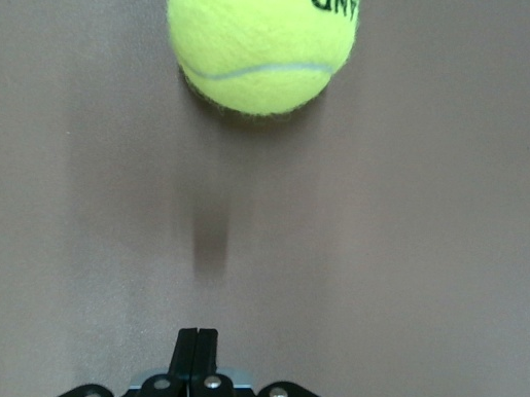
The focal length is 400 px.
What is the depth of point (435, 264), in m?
0.20
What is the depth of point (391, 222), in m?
0.20
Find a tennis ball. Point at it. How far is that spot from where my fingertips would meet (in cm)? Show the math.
Where the fingertips would meet: pixel (198, 352), depth ~ 16.4 cm
Tennis ball: pixel (262, 22), depth ~ 11.8 cm
Ahead = object depth - fingertip depth = 11.8 - 16.4 = -4.6 cm
Right of the fingertips ~ 2.2 cm
Down from the fingertips ~ -11.6 cm
Distance = sqrt(ahead**2 + right**2 + down**2) = sqrt((-4.6)**2 + 2.2**2 + (-11.6)**2) = 12.7 cm
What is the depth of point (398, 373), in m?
0.21
